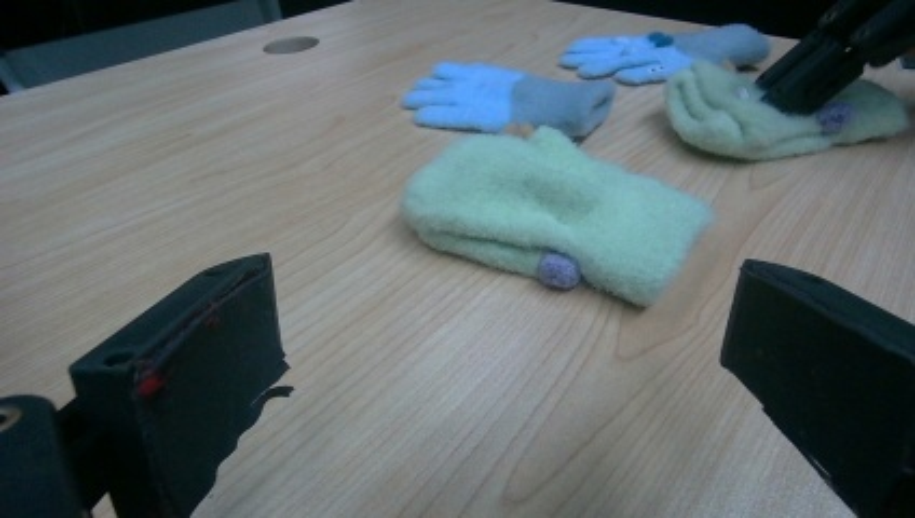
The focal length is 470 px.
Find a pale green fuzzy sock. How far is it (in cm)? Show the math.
Pixel: (512, 199)
Edges: (423, 167), (689, 248)
Apparent span = sqrt((689 - 423)^2 + (248 - 167)^2) = 278 px
Physical span ≈ 10.7 cm
Depth = focal length * physical span / apparent span = 470 * 10.7 / 278 = 18.1 cm
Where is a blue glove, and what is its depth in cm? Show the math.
Pixel: (475, 98)
Edges: (409, 90), (607, 110)
Apparent span = sqrt((607 - 409)^2 + (110 - 90)^2) = 199 px
Physical span ≈ 12.8 cm
Depth = focal length * physical span / apparent span = 470 * 12.8 / 199 = 30.2 cm
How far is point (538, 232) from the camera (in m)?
0.175
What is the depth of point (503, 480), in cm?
12.4
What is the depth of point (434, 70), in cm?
32.5
